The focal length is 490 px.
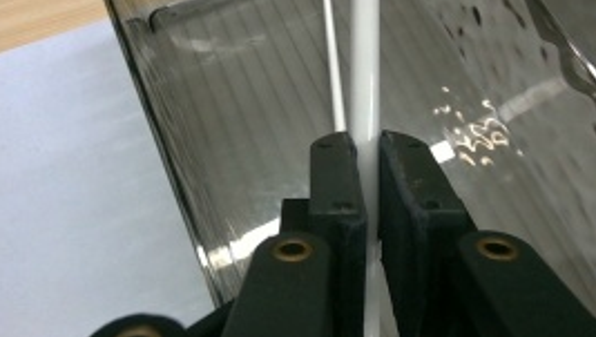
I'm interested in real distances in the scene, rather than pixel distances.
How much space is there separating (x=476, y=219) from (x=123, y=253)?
166 mm

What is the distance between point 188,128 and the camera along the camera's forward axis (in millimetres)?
250

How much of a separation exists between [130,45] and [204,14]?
10.0cm

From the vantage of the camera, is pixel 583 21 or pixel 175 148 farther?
pixel 583 21

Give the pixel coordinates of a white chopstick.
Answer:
(367, 5)

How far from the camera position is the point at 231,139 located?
0.25 m

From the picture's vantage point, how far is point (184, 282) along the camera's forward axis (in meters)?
0.23

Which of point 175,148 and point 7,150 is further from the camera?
point 7,150

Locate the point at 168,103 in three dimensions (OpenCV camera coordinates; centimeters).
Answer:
(-5.8, -3.0, 22.3)

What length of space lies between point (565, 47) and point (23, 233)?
252 millimetres

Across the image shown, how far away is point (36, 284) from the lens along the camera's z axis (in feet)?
0.76

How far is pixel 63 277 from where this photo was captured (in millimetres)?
232

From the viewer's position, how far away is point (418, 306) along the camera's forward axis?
3.06 inches

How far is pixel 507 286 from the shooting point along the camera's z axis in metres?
0.06

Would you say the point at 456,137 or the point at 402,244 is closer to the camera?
the point at 402,244

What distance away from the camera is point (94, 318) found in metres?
0.23

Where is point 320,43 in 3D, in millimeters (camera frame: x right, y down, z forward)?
(12, -68, 261)

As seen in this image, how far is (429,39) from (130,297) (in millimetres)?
197
